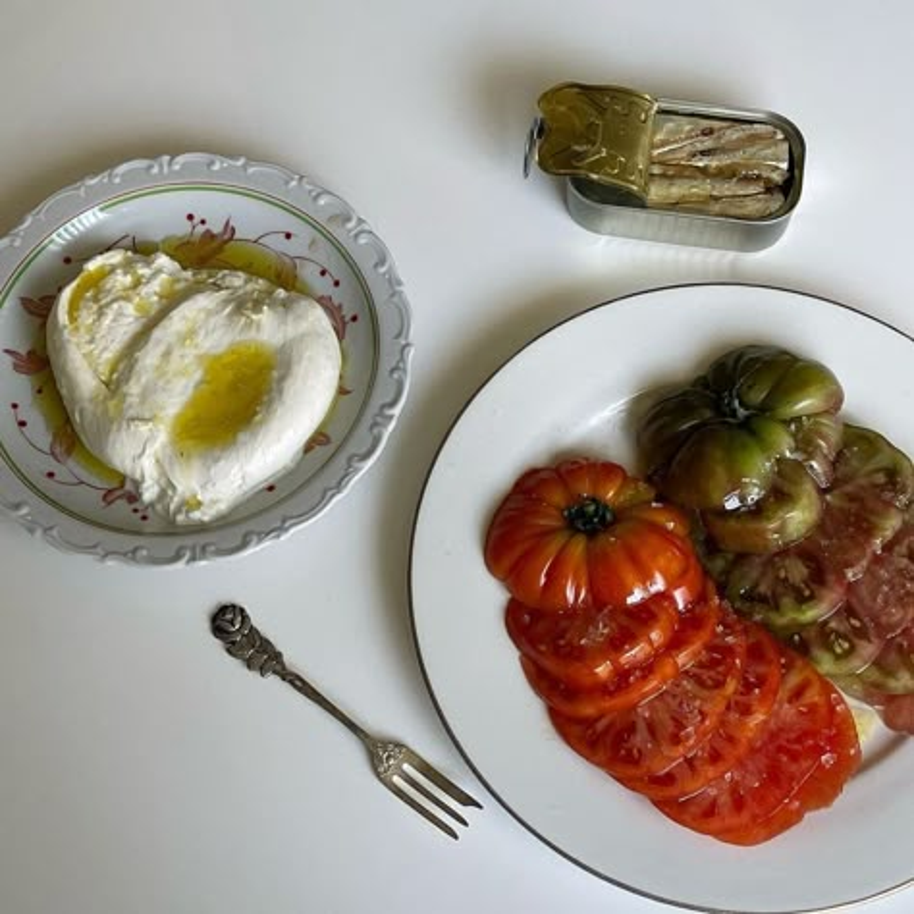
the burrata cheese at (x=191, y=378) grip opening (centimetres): 11
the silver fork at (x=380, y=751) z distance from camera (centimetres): 70
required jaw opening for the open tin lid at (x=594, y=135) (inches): 2
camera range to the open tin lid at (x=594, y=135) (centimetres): 75
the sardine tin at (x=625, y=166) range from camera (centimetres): 74
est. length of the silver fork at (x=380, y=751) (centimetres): 14
